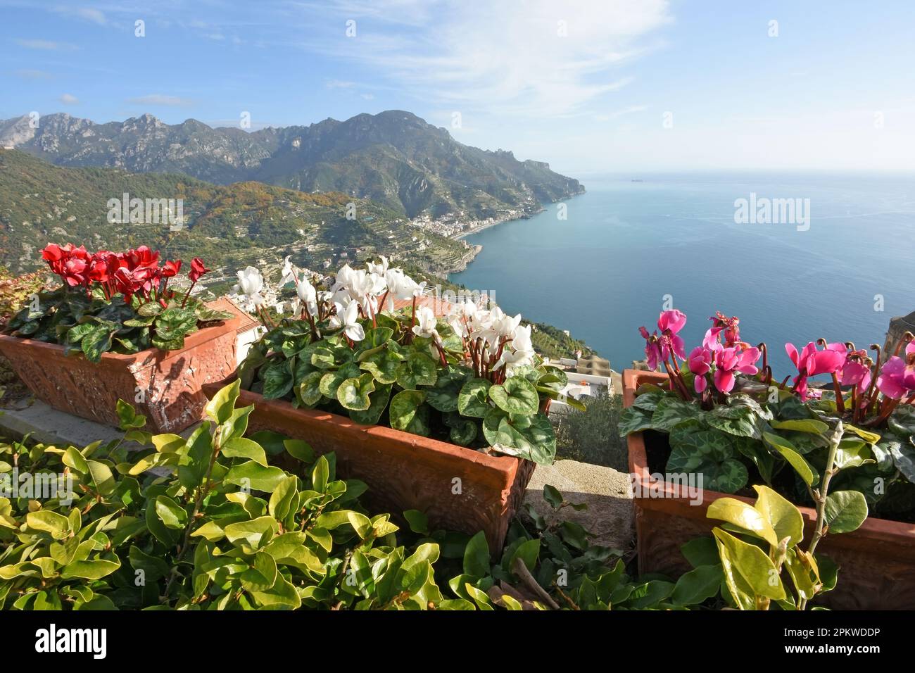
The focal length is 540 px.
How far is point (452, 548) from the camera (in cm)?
77.6
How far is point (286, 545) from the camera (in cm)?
59.5
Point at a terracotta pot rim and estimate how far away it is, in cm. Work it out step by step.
Pixel: (376, 430)
Endpoints: (203, 386), (516, 469)
Apparent size = √((516 − 203)² + (469 − 386)²) = 324 px
Actual size ≈ 47.6 cm
Depth = focal length × actual size ÷ apparent size = 540 × 47.6 ÷ 324 = 79.3 cm
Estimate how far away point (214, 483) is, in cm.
66.4
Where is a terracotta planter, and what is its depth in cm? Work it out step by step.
Pixel: (405, 467)
Endpoints: (204, 387), (514, 508)
Apparent size = √((514 − 204)² + (508 − 387)²) = 333 px
Actual size ≈ 50.4 cm
Depth = focal length × actual size ÷ apparent size = 540 × 50.4 ÷ 333 = 81.7 cm
